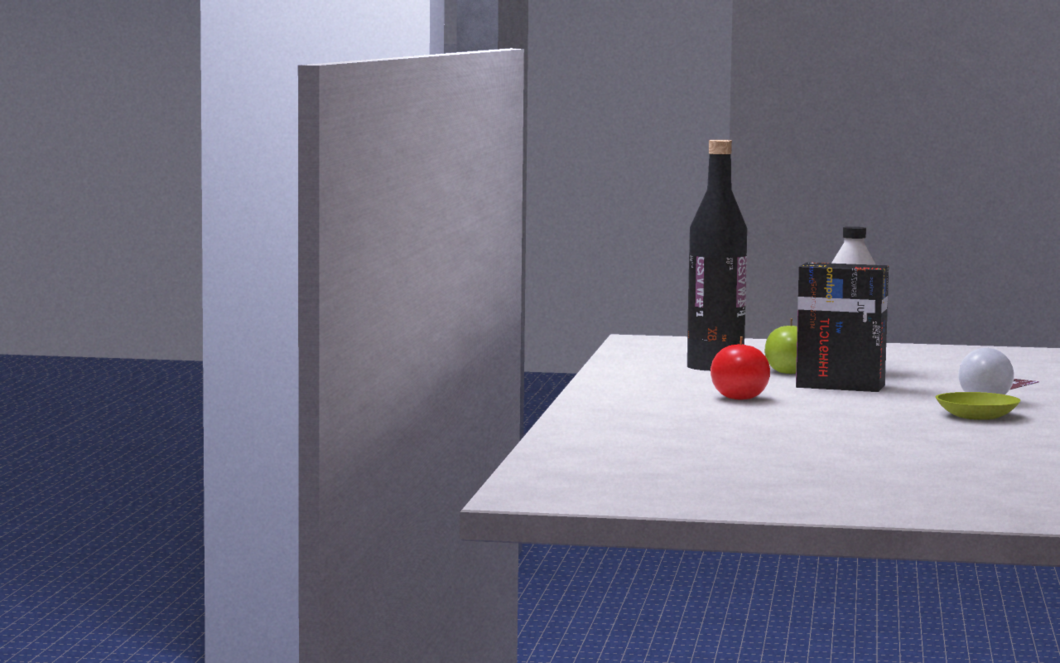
Tell me the distance between the camera and the point at (927, 651). Round it.
Its depth is about 4.3 metres.
When you look at this photo, can you tell me which of the two, the point at (218, 525) or the box @ (841, 326), is positioned farther away from the camera that took it?
The point at (218, 525), it's more distant.
depth check: the point at (368, 435) vs the ball @ (986, 372), which is farther
It would be the ball @ (986, 372).
Camera distance of the bottle @ (716, 266)? Round it.
Depth: 3.1 metres.
How do the point at (366, 481) and the point at (787, 348) compare, which is closer to the camera?
The point at (366, 481) is closest.
From where this photo was taken, how far away is the bowl @ (977, 404)? Round it.
Estimated at 2.7 metres.
Give me the depth of the point at (854, 302). Round it.
Roughly 2.9 metres.
